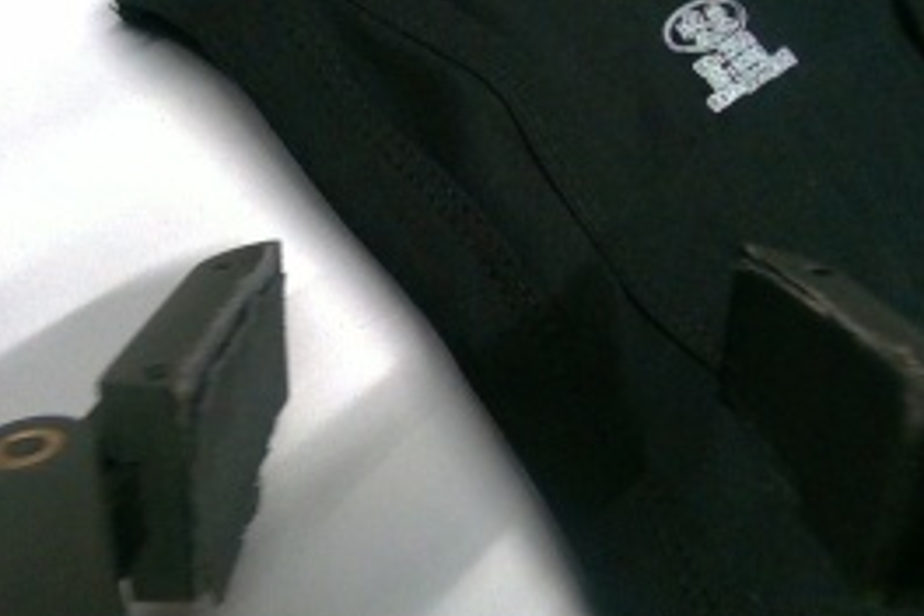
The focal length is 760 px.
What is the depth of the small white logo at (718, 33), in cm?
16.2
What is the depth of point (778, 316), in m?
0.088
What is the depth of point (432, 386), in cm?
11.5
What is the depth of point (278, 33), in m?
0.125
